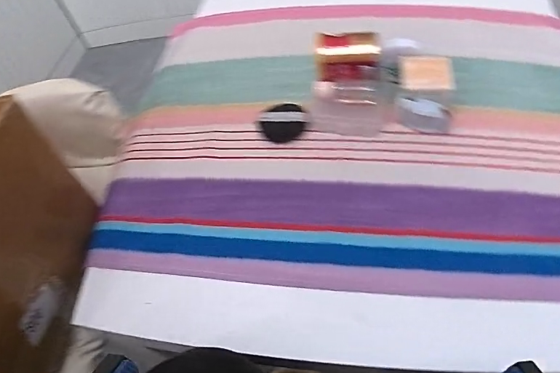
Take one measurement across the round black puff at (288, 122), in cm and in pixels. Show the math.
Real size ≈ 5.8 cm
Opposite edges: (256, 126), (308, 121)
Size in the image = √((308 − 256)² + (126 − 121)²) = 52 px
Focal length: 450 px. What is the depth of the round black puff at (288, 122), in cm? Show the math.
Depth = focal length × real size / size in the image = 450 × 5.8 / 52 = 50.2 cm
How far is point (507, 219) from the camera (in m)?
0.39
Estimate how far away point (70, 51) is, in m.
1.36
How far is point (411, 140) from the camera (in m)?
0.45
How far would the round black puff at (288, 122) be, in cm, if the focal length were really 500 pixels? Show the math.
Depth = focal length × real size / size in the image = 500 × 5.8 / 52 = 55.8 cm
